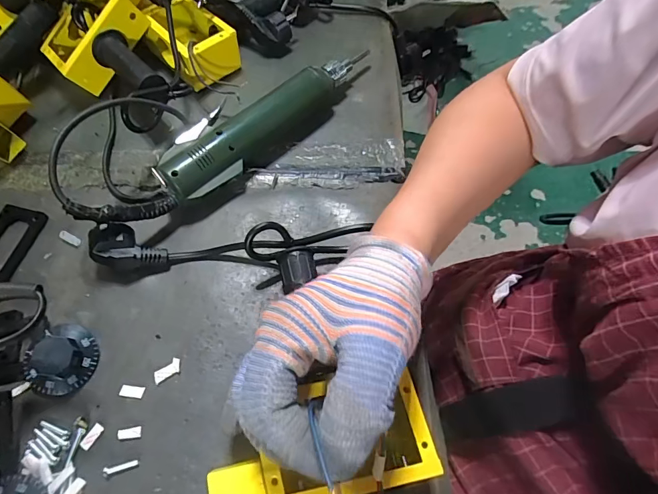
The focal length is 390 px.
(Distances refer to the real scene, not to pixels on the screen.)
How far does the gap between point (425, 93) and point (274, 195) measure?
1260mm

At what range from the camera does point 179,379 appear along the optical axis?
273 mm

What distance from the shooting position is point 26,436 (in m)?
0.25

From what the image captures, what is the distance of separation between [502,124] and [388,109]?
5.41 inches

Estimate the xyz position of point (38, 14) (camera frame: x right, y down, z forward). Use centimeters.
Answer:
(-29.7, -23.8, 36.4)

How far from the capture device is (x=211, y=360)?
0.927 ft

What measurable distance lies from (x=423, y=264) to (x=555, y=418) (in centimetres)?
19.3

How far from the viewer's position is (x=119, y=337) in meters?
0.28

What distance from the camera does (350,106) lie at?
1.331 feet

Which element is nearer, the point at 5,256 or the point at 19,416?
the point at 19,416

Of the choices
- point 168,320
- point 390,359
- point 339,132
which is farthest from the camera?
point 339,132

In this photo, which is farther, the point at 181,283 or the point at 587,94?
the point at 181,283

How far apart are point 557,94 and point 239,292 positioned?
0.26m

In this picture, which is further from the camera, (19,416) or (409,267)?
(19,416)

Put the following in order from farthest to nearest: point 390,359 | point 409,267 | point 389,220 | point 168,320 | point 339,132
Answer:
point 339,132 → point 168,320 → point 389,220 → point 409,267 → point 390,359

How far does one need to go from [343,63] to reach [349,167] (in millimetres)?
111

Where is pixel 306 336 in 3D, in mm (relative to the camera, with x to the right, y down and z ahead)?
(-11, 40, 178)

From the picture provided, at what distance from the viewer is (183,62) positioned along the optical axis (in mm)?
379

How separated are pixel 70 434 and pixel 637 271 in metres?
0.35

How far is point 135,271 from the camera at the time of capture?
0.31m

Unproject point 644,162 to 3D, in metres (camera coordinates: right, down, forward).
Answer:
(0.179, -0.049, 0.252)

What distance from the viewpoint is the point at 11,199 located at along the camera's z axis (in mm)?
329

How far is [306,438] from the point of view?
0.549 feet
